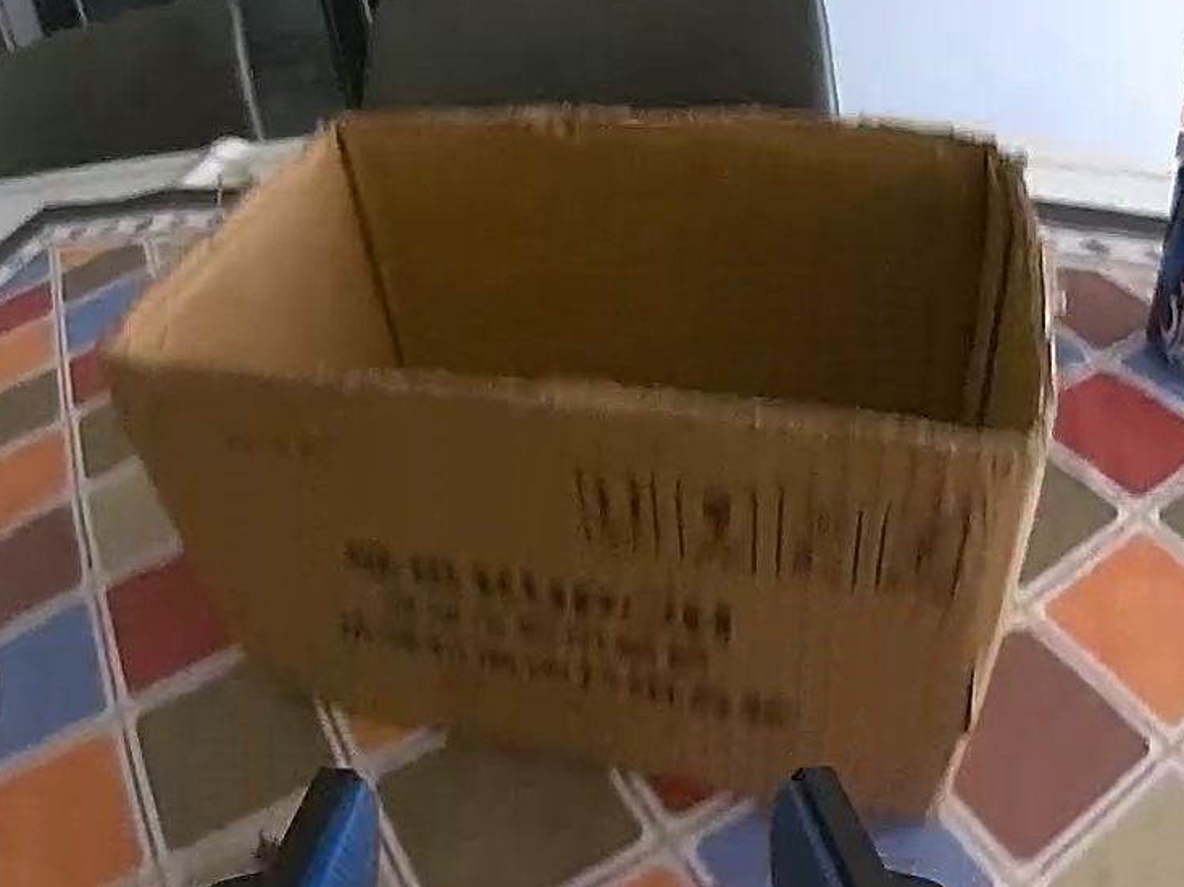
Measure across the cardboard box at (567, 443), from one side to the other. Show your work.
Real size ~ 20.3 cm
Opposite edges: (515, 744), (624, 115)
Apparent size = sqrt((624 - 515)**2 + (744 - 115)**2) = 638 px
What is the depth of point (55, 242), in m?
0.697
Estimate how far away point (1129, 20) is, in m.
1.101
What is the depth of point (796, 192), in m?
0.297
